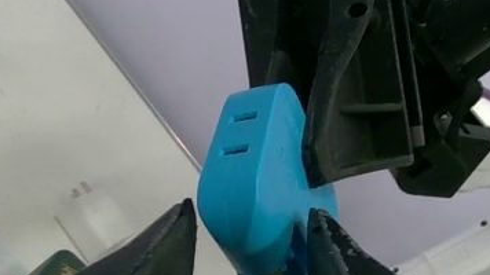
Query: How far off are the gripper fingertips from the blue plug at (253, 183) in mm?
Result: 24 mm
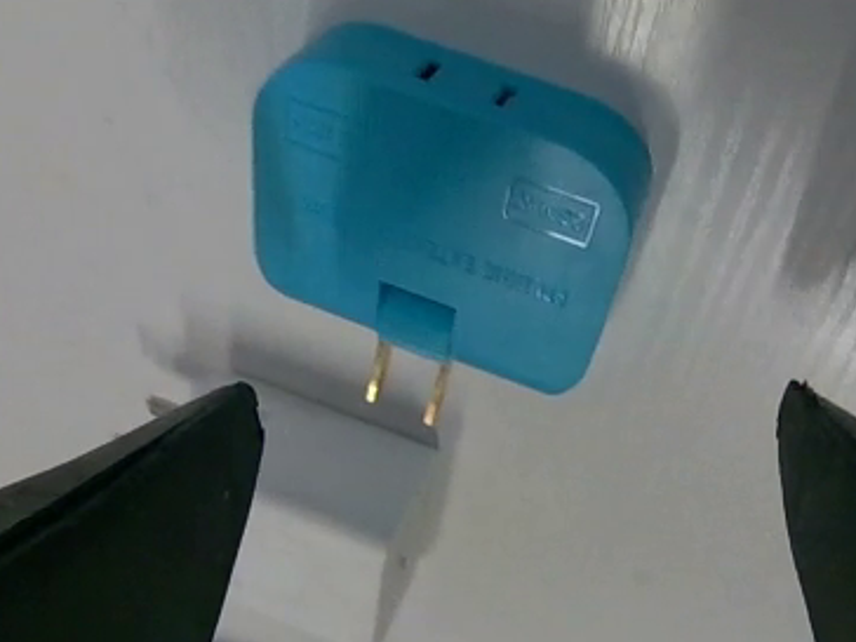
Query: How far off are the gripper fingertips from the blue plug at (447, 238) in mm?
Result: 31 mm
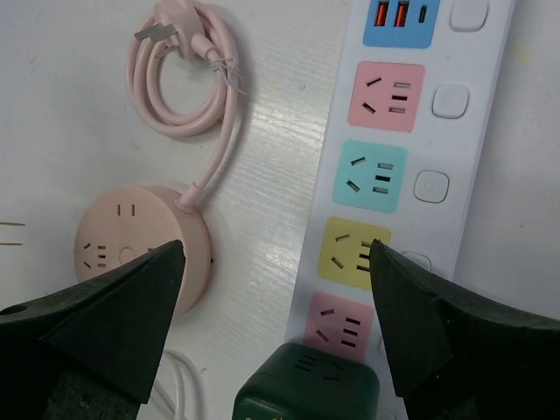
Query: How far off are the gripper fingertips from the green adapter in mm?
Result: 60 mm
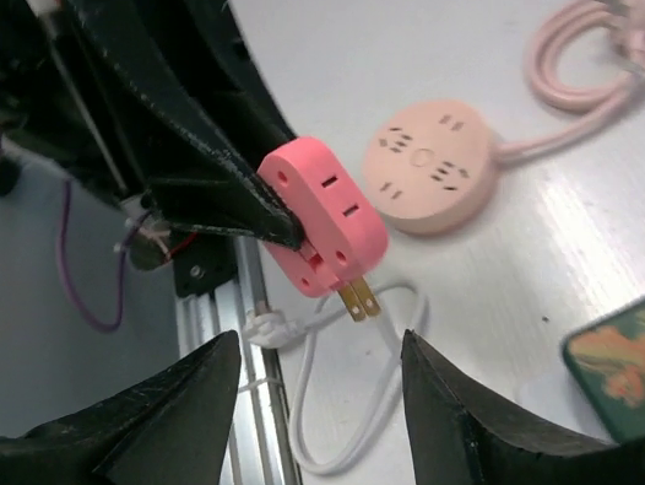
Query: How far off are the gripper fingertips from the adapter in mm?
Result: 45 mm
